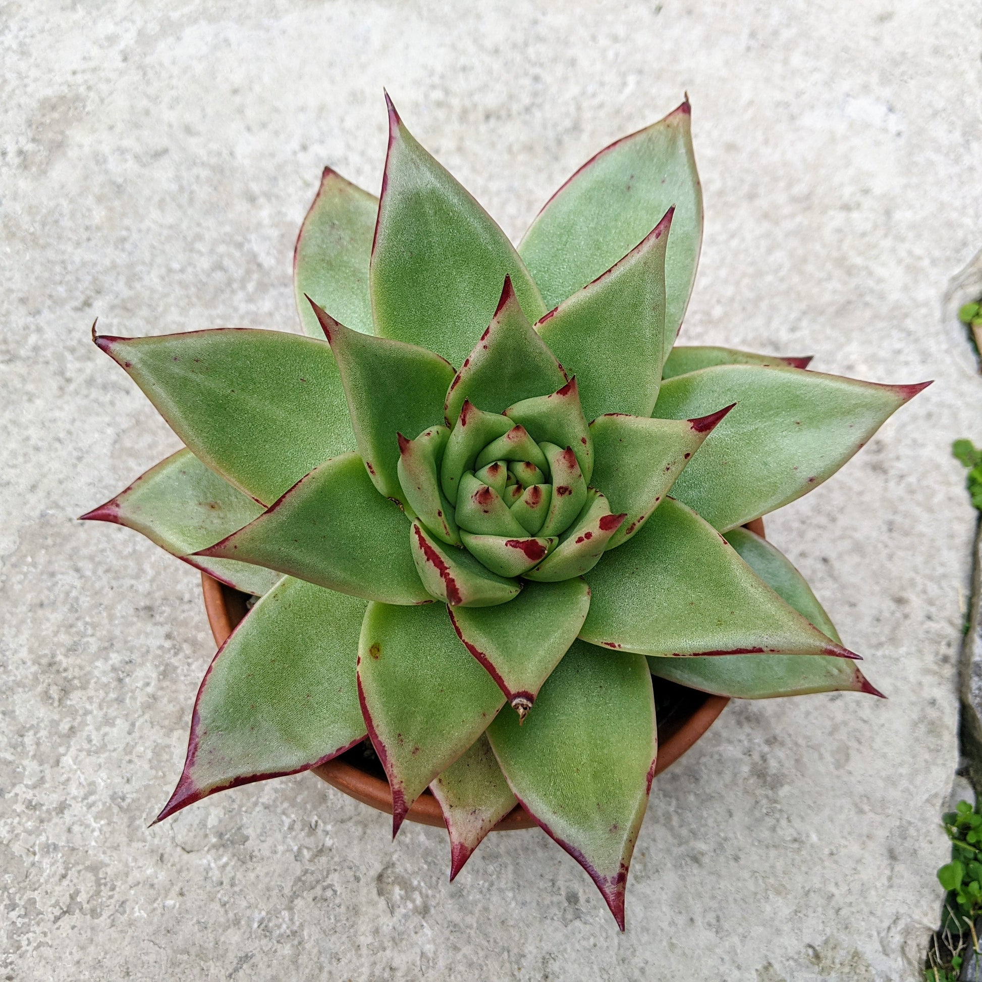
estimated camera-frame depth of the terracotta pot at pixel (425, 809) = 38.0 cm
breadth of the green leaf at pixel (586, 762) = 3.8 cm
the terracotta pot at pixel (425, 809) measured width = 13.8 cm
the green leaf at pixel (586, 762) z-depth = 34.3 cm
